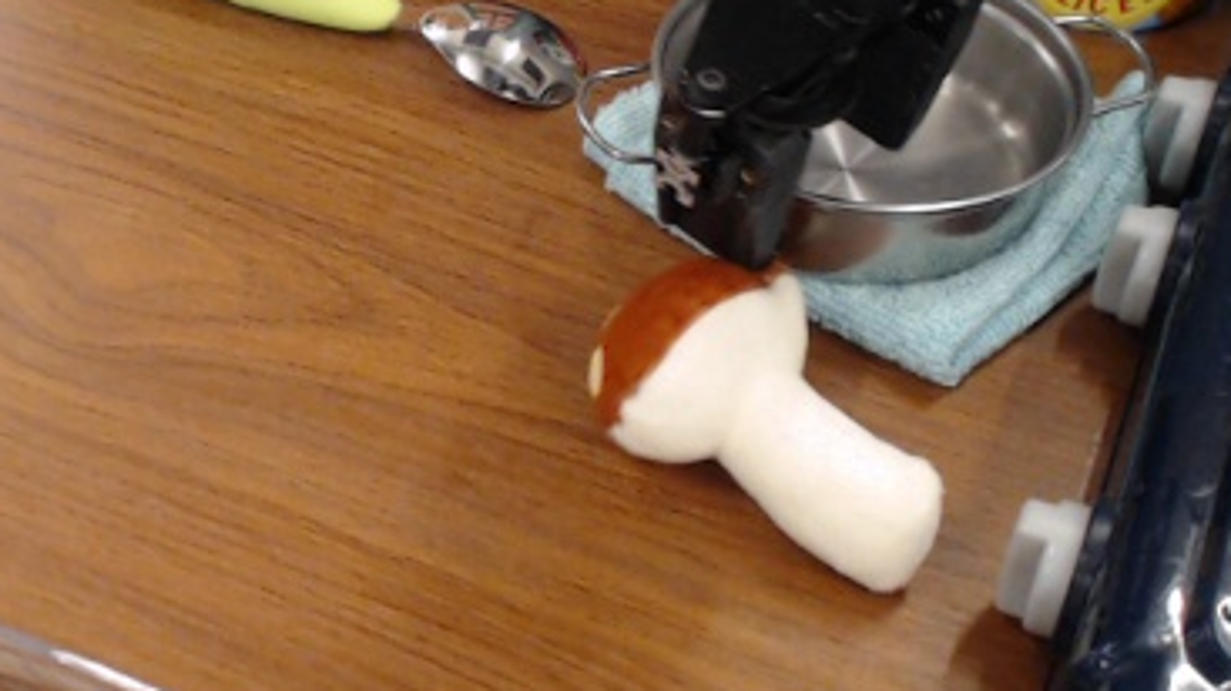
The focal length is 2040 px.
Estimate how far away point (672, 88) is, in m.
0.40
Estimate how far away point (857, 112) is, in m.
0.46
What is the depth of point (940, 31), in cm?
43.1
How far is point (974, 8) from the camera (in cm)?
43.3
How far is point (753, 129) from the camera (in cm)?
39.3
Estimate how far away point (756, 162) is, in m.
0.39
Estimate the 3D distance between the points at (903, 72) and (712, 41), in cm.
7.8
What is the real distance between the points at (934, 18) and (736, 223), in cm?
6.5
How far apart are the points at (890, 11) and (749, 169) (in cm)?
4.1
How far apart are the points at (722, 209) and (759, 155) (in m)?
0.03
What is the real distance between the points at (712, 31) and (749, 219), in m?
0.04
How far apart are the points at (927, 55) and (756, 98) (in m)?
0.07
